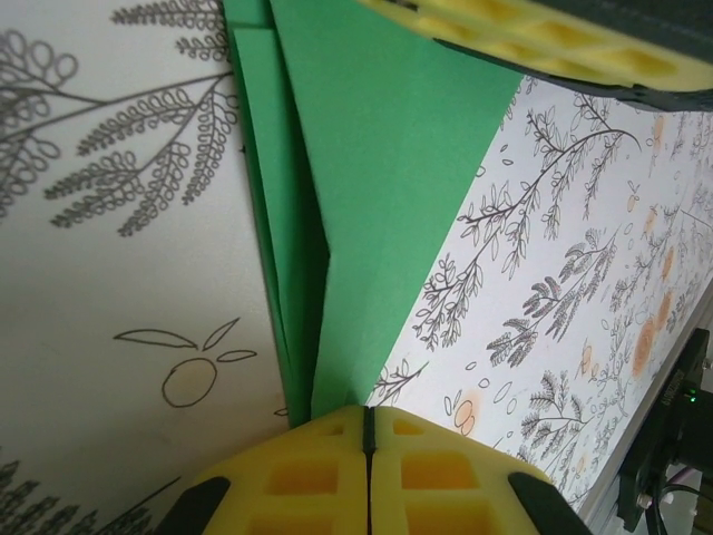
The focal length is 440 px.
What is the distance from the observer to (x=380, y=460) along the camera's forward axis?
67mm

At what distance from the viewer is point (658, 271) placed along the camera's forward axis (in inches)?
10.43

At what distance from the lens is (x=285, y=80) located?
6.8 cm

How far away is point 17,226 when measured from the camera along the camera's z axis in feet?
0.162

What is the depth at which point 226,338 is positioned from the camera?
0.232ft

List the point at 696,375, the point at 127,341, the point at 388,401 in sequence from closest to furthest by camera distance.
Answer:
the point at 127,341
the point at 388,401
the point at 696,375

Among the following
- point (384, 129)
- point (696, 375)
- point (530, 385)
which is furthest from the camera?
point (696, 375)

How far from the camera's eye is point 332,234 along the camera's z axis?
0.258ft

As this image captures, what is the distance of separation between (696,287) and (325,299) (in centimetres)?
40.9

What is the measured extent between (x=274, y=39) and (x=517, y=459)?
0.075 metres

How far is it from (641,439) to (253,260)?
0.351m

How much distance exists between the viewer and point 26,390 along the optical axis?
0.053 metres

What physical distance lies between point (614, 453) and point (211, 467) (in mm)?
293

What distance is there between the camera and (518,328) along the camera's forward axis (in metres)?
0.144

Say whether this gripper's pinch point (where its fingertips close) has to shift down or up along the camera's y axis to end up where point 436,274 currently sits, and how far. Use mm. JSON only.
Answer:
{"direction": "up", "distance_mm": 33}

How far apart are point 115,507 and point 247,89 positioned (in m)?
0.065

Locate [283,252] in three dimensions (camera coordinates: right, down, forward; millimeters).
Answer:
(-13, -3, 74)

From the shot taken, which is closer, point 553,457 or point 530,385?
point 530,385

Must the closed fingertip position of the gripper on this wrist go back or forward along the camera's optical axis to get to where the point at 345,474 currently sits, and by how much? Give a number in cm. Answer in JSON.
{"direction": "back", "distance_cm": 2.9}

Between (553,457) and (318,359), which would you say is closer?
(318,359)

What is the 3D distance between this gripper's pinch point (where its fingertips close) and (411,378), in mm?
19

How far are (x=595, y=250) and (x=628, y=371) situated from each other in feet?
0.404

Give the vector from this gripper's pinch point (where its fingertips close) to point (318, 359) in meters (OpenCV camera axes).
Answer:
(-0.010, -0.017, -0.010)

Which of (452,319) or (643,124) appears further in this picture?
(643,124)

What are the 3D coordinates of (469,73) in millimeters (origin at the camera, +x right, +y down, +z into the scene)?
(24, -43, 96)

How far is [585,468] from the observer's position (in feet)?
0.766

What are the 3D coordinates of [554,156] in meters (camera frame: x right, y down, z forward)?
(0.062, -0.036, 0.139)
